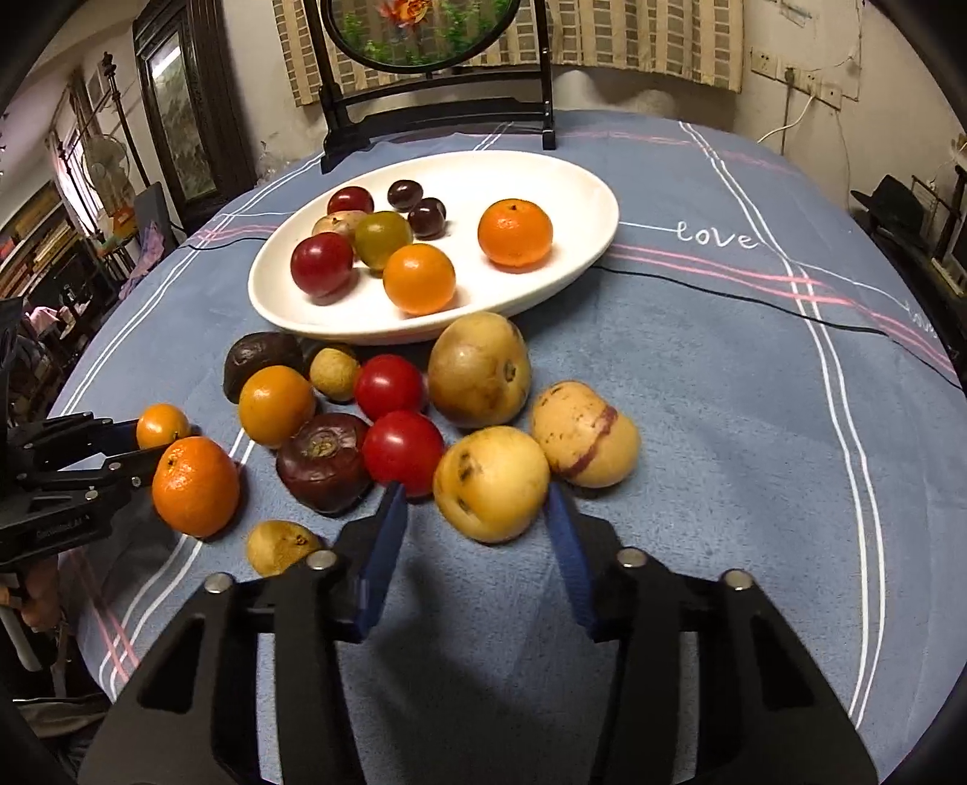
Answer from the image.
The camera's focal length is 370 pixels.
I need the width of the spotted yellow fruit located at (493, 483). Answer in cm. ~3.8 centimeters
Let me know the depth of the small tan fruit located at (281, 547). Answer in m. ~0.107 meters
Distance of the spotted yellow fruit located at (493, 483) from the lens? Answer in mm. ~104 millimeters
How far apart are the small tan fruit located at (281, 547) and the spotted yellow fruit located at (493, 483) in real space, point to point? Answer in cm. ~7.7 centimeters
